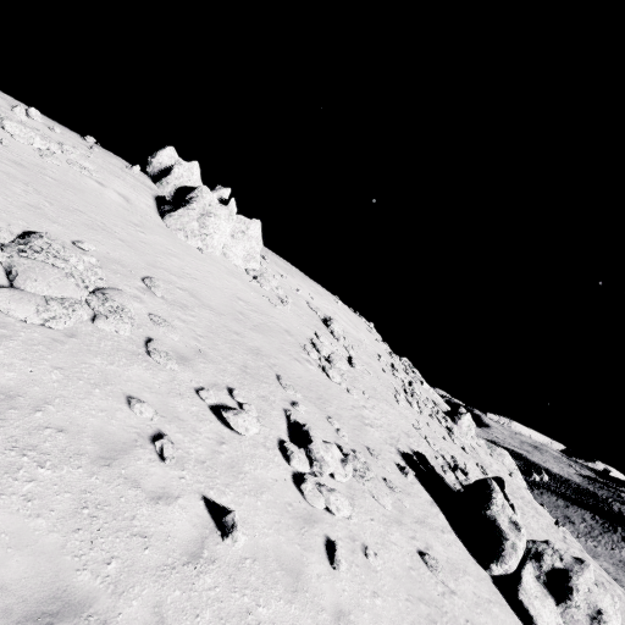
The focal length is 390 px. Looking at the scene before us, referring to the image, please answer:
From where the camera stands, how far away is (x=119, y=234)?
1548 cm

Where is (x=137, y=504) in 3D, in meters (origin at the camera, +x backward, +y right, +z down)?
(-7.11, -2.93, 3.22)

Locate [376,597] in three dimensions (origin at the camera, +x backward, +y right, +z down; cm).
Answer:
(-928, 149, 639)

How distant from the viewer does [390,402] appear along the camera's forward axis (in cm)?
2433

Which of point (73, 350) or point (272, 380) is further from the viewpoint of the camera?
point (272, 380)

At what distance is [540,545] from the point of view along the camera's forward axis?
15127 millimetres

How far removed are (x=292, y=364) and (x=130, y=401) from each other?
354 inches

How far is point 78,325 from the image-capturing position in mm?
9756

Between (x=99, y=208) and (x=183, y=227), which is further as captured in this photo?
(x=183, y=227)

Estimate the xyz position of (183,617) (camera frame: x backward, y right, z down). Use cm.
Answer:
(-616, -183, 437)

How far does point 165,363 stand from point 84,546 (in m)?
5.09

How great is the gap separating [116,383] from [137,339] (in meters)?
2.01

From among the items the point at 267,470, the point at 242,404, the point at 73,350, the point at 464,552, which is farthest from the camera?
the point at 464,552

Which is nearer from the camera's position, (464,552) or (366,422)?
(464,552)

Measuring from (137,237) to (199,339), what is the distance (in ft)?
20.7

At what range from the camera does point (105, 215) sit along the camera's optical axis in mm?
16170

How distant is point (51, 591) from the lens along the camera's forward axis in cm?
539

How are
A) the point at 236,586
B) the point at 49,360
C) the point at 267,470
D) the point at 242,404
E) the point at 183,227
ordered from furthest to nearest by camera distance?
the point at 183,227, the point at 242,404, the point at 267,470, the point at 49,360, the point at 236,586

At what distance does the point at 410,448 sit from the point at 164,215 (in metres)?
17.3

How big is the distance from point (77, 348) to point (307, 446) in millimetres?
6521

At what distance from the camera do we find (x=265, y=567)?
25.7 ft

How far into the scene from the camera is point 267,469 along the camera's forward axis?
10.3 m

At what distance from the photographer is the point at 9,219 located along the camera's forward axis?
1139cm
